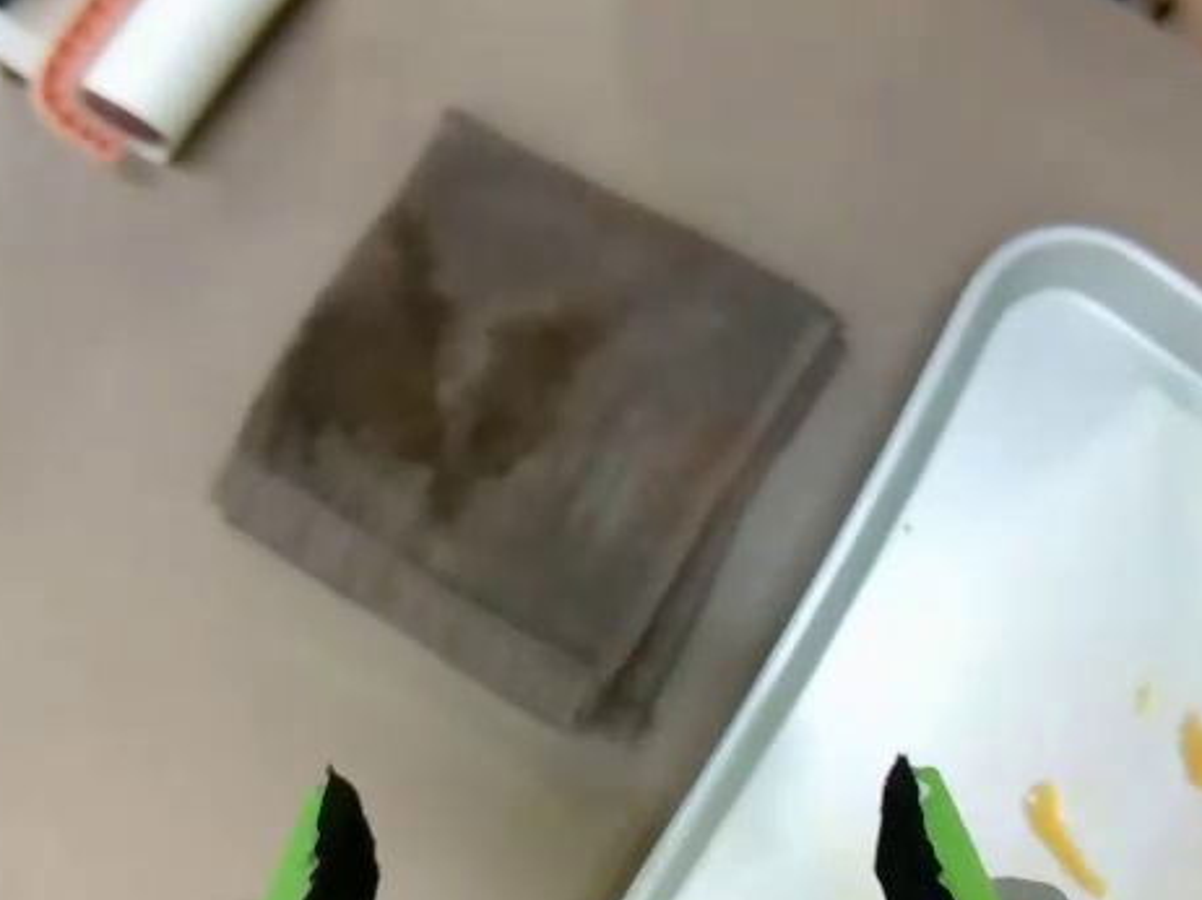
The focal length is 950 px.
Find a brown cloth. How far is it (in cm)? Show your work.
Location: (519, 407)
Edges: (416, 638), (638, 203)
Size in pixels = sqrt((638 - 416)**2 + (638 - 203)**2) = 488 px
Actual size ~ 17.0 cm
Depth = focal length * actual size / size in pixels = 950 * 17.0 / 488 = 33.1 cm
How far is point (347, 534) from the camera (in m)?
0.332
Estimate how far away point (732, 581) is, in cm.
30.0
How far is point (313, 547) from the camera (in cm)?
33.6
